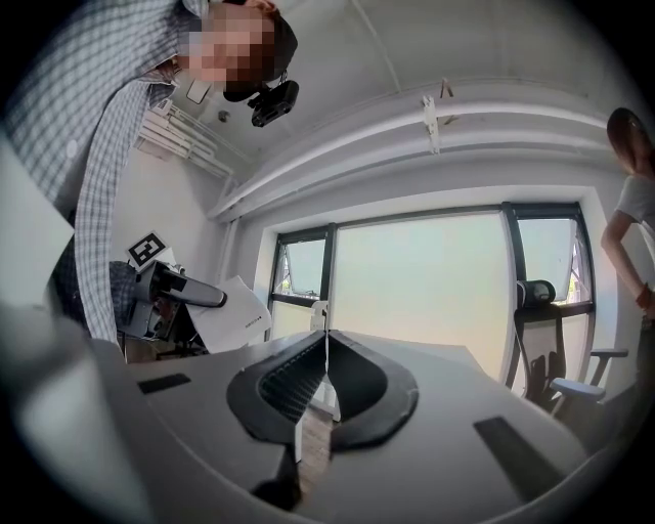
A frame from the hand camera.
- Does pixel (x=378, y=129) fall at a range of less than 0.5 m from the camera? (Y/N)
- N
- From the camera, how far is pixel (x=399, y=237)?
- around 1.29 m
- Okay, pixel (x=292, y=189) versus pixel (x=446, y=251): which one's closer to the camera?
- pixel (x=446, y=251)
- Camera-to-pixel (x=370, y=250) range?
- around 1.41 m
- camera to pixel (x=294, y=293) distance pls
- around 1.83 m
- How far is pixel (x=378, y=129) located from pixel (x=370, y=250)?
- around 0.97 m
- Tell me the distance from the camera to pixel (x=206, y=178).
- around 1.84 m
